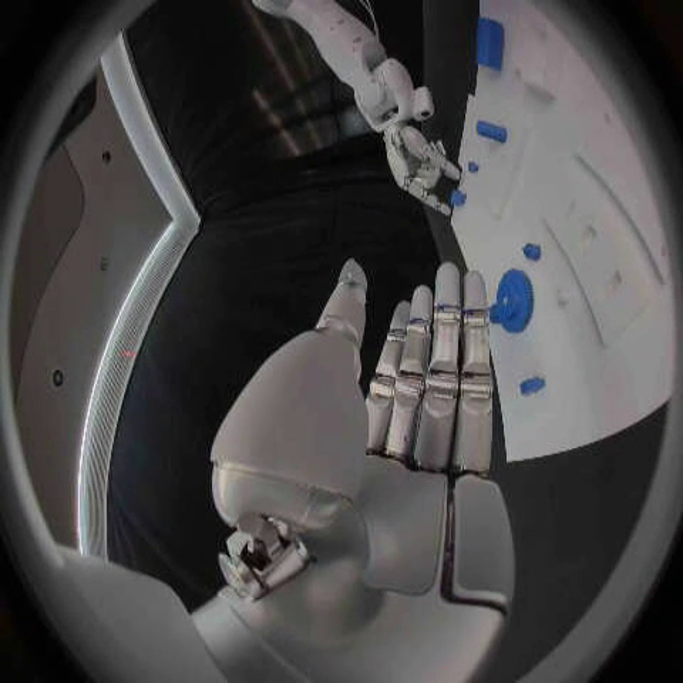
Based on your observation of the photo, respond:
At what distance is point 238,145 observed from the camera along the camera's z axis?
3.370 feet

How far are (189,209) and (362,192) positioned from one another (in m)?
1.388

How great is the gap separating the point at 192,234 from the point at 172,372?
3.244 feet

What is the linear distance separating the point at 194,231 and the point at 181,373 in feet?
3.432

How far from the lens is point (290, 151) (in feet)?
3.647

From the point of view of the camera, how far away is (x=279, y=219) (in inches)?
44.80

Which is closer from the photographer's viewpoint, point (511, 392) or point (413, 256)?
point (511, 392)

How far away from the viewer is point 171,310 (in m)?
0.948

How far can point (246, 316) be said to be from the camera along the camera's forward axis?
85.5cm

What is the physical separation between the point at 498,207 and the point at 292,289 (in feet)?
2.722

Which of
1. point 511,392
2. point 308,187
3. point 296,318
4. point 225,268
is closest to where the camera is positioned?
point 511,392

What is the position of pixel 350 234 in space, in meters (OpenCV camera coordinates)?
(0.026, -0.456, 0.981)

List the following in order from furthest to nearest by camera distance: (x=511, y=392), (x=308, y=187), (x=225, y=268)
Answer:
(x=308, y=187) > (x=225, y=268) > (x=511, y=392)

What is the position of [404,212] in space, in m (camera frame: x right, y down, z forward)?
(0.346, -0.603, 1.023)

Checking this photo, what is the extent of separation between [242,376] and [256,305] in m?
0.288

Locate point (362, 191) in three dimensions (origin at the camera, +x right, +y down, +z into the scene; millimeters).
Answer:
(109, -800, 1158)

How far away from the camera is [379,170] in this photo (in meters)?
1.154

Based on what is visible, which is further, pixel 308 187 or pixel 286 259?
pixel 308 187

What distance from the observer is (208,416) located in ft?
2.226

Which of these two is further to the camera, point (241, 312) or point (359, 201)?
point (359, 201)

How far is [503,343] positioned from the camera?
219 millimetres

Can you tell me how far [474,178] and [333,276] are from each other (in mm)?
698

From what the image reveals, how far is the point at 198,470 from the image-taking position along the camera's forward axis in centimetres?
57.8
